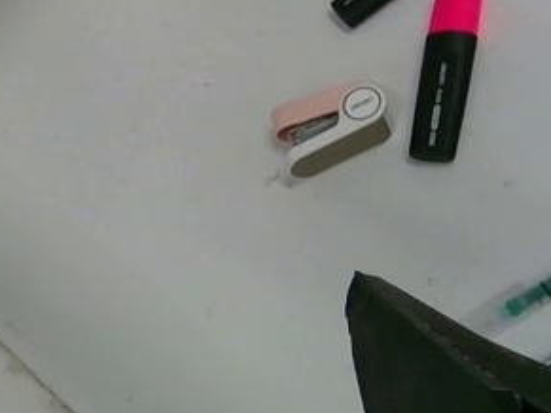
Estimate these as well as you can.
Q: Seen from the camera, which is farther off, pixel column 379, row 412 or pixel column 362, row 35?
A: pixel column 362, row 35
Q: Seen from the camera, which is farther off, pixel column 214, row 370 or pixel column 167, row 53?
A: pixel column 167, row 53
Q: Seen from the camera, which is farther off, pixel column 368, row 38 or pixel column 319, row 362?
A: pixel column 368, row 38
Q: For this image, determine the depth of pixel column 8, row 304. Use m. No need to be exact. Number only.
A: 0.48
Q: How far is pixel column 214, row 370 located from pixel column 362, row 35 in m? No need to be exact. Number only.
A: 0.22
